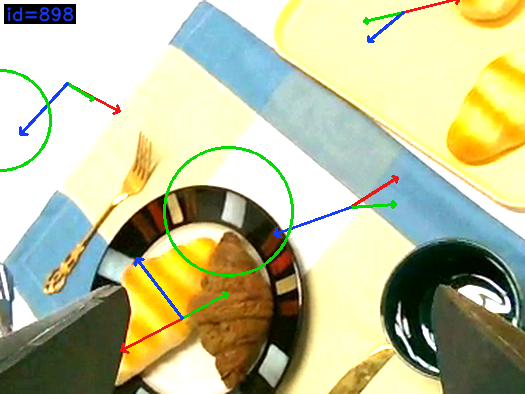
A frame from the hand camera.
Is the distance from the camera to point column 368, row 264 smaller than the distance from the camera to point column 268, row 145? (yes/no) yes
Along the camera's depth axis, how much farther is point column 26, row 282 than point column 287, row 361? ~7.5 inches
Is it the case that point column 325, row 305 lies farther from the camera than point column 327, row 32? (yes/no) no
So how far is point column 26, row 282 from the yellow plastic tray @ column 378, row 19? ~17.9 inches
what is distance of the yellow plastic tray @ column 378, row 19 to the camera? ~20.6 inches
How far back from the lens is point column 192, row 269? ~19.6 inches
